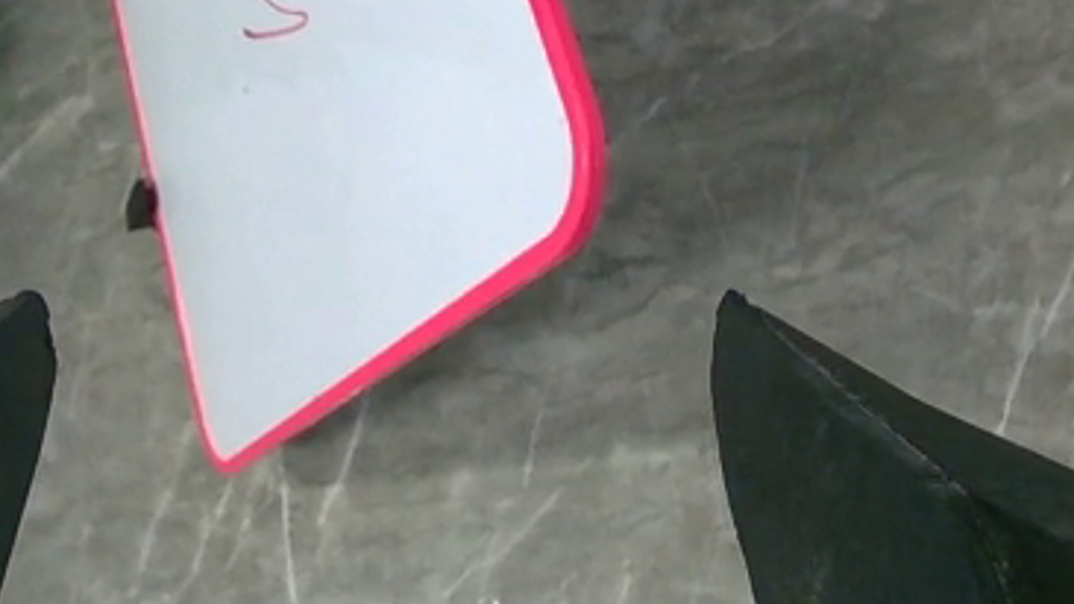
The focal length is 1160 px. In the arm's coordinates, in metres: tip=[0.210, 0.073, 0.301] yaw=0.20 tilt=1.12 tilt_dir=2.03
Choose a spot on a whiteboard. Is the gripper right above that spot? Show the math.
Whiteboard: pixel (365, 101)
Going straight down, the gripper lands at: (795, 373)
Error right in the image ≈ -0.089 m
Error up in the image ≈ 0.074 m
Image right, in the arm's axes = (cos(yaw), sin(yaw)) = (cos(0.20), sin(0.20)) = (0.980, 0.199)
Image up, in the arm's axes = (-sin(yaw), cos(yaw)) = (-0.199, 0.980)
Move = error right * image right + error up * image up = -0.089 * (0.980, 0.199) + 0.074 * (-0.199, 0.980) = (-0.102, 0.055) m
Target = tip + move = (0.210, 0.073) + (-0.102, 0.055) = (0.108, 0.128) m
Distance to move = sqrt((-0.102)^2 + 0.055^2) = 0.116 m
Lined up (within 0.02 m)? 0.116 >= 0.02, so no
